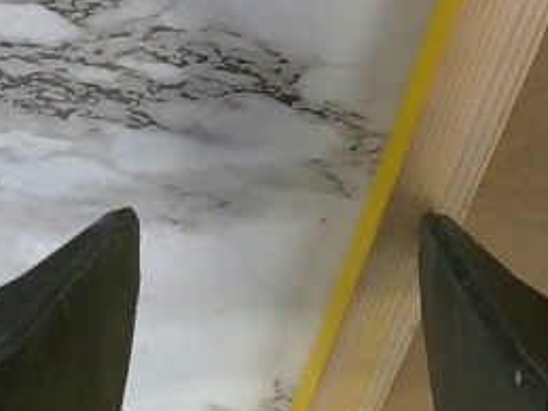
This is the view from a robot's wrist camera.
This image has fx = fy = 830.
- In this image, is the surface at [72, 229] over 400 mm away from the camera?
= No.
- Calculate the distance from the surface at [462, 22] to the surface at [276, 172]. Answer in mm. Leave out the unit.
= 55
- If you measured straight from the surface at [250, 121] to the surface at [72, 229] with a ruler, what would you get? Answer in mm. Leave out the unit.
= 49
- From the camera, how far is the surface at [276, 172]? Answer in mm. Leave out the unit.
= 172
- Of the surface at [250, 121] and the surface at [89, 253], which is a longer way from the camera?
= surface at [250, 121]
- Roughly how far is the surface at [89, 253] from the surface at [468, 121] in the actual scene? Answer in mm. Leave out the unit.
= 67
